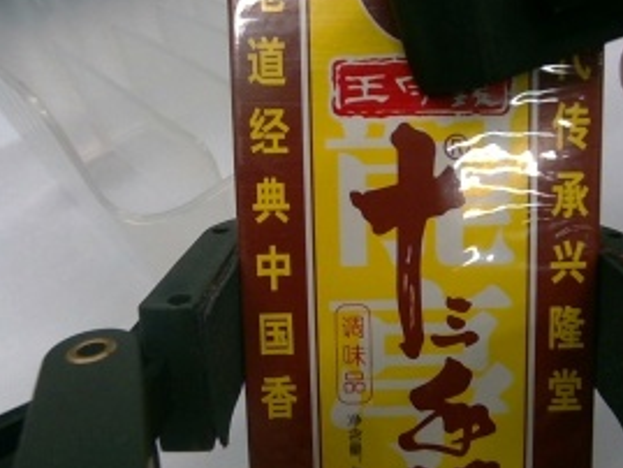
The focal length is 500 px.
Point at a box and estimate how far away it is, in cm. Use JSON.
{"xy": [418, 200], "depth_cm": 7.5}
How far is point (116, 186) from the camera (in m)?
0.253
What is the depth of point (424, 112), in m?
0.073
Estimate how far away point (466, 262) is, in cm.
7.6
